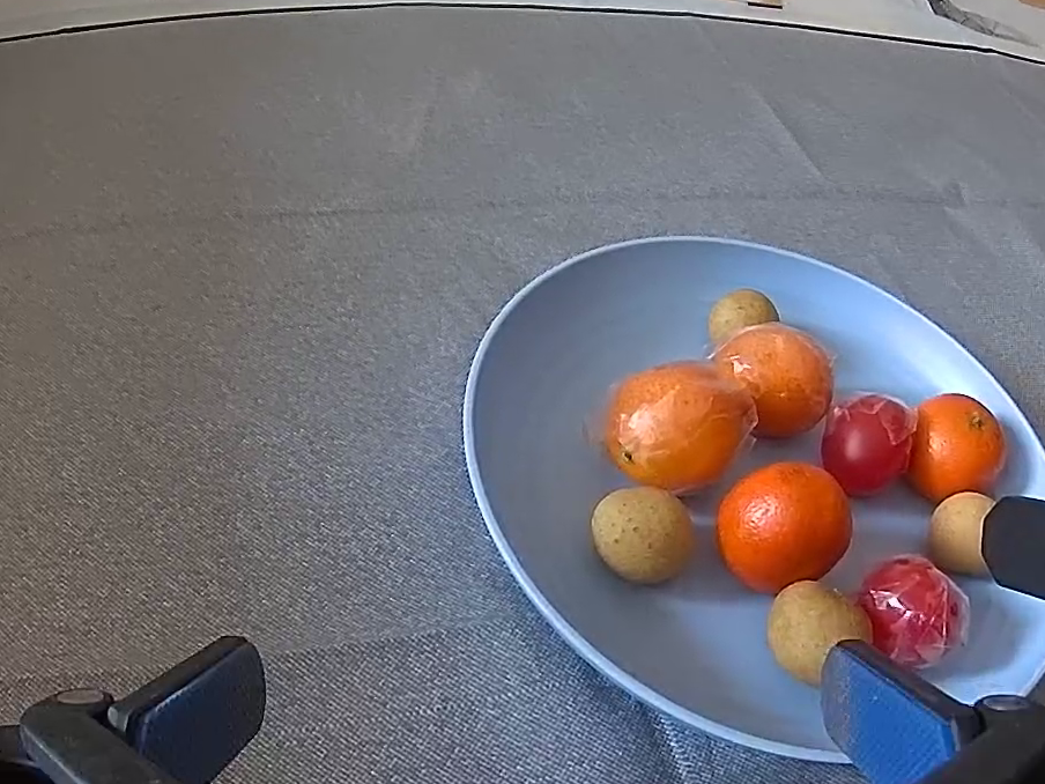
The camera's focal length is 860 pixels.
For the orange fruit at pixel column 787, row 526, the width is 37mm.
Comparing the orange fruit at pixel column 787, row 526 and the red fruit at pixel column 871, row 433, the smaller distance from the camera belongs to the orange fruit.
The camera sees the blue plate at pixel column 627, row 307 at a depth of 296mm.
